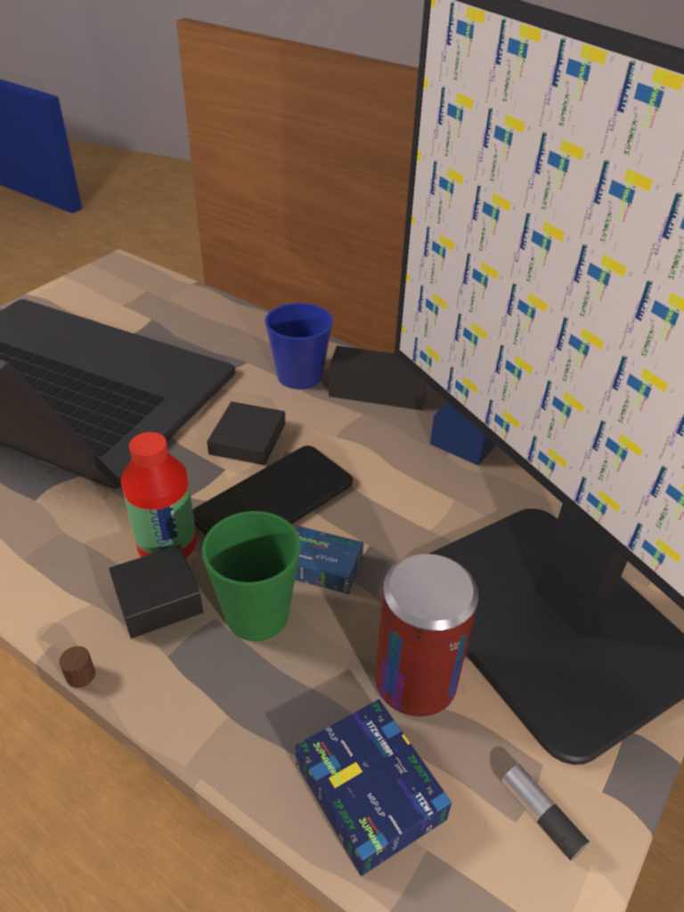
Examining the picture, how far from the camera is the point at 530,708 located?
0.575 m

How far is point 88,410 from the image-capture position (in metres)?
0.830

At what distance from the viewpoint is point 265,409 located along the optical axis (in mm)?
826

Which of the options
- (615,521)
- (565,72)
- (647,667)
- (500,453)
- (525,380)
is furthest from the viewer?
(500,453)

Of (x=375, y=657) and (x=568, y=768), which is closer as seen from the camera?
(x=568, y=768)

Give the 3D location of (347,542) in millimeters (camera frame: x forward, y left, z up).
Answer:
(679, -5, -79)

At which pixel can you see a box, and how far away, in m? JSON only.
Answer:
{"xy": [247, 433], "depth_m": 0.794}

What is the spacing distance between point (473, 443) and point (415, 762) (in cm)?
35.6

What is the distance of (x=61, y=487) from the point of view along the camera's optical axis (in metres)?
0.755

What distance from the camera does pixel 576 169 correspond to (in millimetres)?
455

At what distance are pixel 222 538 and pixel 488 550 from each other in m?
0.248

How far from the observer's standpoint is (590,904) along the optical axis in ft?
1.587

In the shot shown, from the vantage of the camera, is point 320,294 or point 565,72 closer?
point 565,72

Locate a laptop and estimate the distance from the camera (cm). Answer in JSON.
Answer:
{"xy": [93, 389], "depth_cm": 85.6}

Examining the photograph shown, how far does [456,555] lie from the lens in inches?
27.10

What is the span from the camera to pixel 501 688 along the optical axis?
1.929ft

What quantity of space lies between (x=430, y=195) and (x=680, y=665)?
16.82 inches

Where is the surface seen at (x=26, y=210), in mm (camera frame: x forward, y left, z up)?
(2680, 1130, 878)

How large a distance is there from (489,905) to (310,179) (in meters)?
0.927
